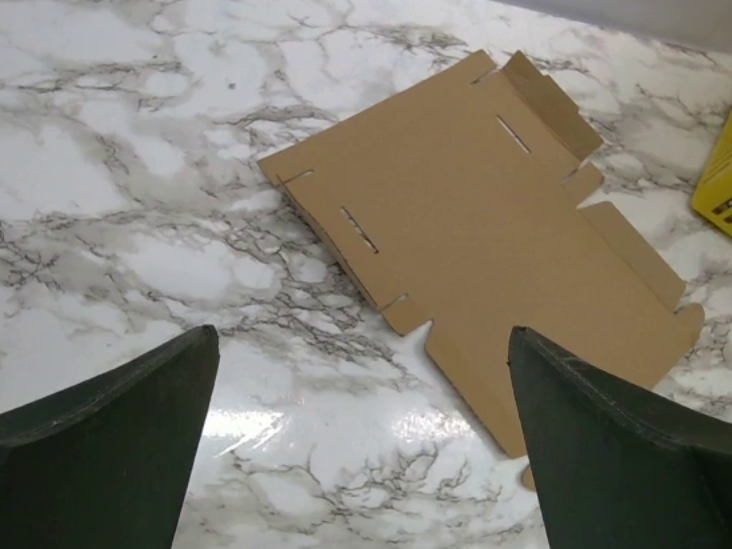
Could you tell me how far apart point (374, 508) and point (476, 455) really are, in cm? Roughly 8.7 cm
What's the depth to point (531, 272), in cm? Roughly 45.7 cm
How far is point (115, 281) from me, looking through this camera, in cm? Roughly 38.4 cm
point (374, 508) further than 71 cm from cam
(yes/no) No
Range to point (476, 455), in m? Roughly 0.390 m
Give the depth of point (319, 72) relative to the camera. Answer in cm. Roughly 48.9 cm
